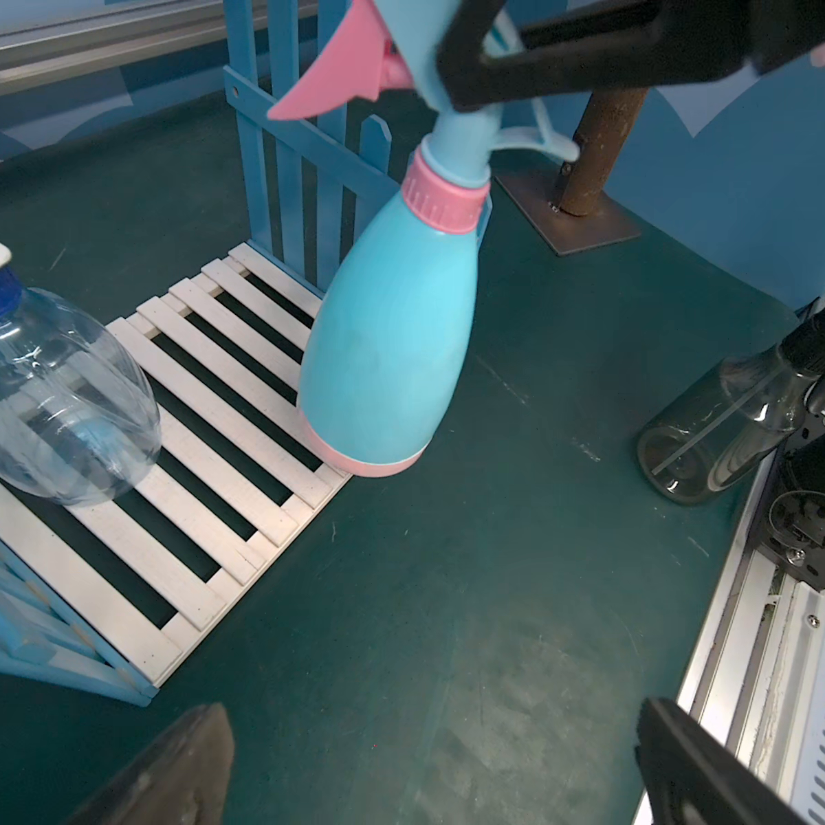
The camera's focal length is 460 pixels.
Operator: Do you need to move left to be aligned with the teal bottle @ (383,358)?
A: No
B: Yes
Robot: B: Yes
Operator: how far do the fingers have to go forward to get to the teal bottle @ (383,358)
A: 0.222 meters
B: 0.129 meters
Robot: B: 0.129 meters
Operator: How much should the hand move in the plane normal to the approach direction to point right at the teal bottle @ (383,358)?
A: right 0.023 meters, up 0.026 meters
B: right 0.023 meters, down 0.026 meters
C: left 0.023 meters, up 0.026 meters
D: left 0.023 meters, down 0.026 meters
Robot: C: left 0.023 meters, up 0.026 meters
